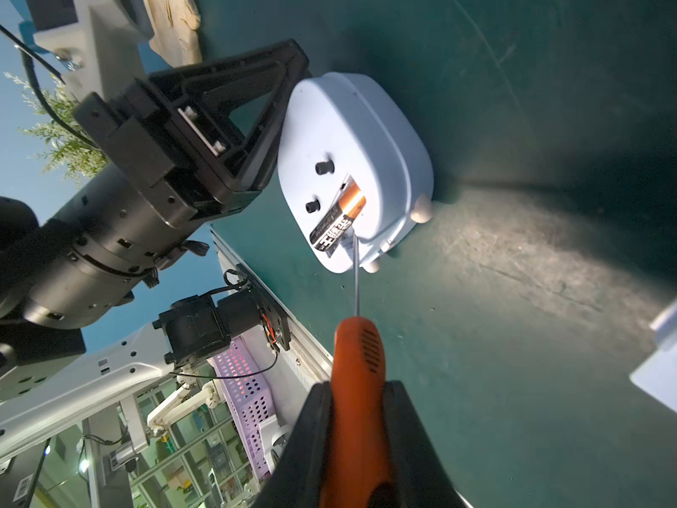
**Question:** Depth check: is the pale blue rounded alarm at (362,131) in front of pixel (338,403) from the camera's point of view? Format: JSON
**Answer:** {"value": false}

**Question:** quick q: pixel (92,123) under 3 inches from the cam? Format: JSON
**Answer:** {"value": false}

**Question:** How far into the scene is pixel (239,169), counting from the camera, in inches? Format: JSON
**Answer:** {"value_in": 5.7}

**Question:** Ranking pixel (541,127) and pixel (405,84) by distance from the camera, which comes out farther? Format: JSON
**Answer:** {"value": "pixel (405,84)"}

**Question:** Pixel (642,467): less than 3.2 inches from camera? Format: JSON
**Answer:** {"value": false}

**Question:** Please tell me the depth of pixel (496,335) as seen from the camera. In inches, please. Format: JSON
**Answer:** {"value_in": 5.5}

